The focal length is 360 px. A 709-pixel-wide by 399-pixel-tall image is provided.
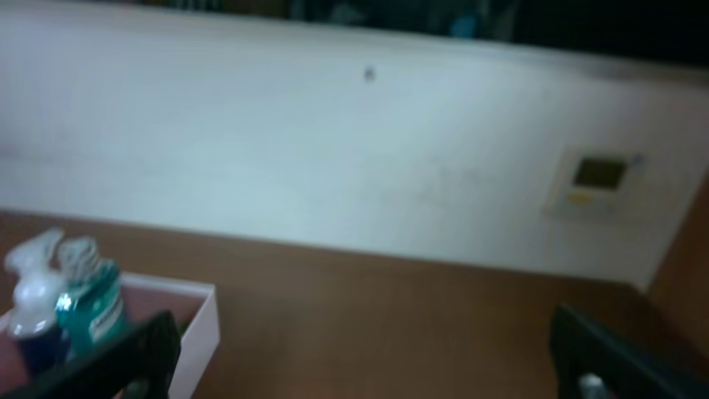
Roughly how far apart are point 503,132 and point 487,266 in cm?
26.8

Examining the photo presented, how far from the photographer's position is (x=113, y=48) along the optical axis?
58.0 centimetres

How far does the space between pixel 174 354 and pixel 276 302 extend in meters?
0.498

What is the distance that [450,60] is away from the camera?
549mm

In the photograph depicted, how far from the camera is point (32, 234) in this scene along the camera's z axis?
0.658 meters

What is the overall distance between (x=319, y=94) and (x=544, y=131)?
0.371 metres

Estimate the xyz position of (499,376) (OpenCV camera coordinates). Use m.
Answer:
(0.199, 0.239, 0.479)

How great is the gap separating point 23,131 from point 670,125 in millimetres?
1111

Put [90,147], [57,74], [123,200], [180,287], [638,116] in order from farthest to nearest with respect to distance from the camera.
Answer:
[123,200] > [90,147] > [57,74] > [638,116] > [180,287]

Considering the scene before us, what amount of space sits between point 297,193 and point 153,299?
294 millimetres

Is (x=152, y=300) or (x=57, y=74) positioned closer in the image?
(x=152, y=300)

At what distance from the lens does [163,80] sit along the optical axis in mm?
596

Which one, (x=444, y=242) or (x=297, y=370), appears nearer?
(x=297, y=370)

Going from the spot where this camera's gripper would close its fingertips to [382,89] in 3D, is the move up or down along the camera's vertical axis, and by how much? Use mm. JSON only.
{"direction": "up", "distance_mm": 209}

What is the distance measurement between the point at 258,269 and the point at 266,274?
0.020m

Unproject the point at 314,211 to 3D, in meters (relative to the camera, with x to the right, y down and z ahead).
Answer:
(-0.070, 0.024, 0.683)

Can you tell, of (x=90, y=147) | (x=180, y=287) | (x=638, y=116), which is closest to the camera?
(x=180, y=287)

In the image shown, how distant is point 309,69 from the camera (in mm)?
571

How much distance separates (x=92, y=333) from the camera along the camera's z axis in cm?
38.0

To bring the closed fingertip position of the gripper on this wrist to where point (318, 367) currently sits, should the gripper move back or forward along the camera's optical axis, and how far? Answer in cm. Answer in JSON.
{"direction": "forward", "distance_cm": 37.0}

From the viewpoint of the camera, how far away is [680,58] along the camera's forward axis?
1.768 feet

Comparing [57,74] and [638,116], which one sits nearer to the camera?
[638,116]

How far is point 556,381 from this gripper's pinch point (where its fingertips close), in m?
0.050

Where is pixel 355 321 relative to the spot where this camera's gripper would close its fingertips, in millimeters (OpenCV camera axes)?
(6, 152, 447)

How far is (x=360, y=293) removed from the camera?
0.602m

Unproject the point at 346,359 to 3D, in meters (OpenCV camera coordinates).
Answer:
(-0.007, 0.217, 0.482)

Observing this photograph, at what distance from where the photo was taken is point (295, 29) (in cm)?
54.8
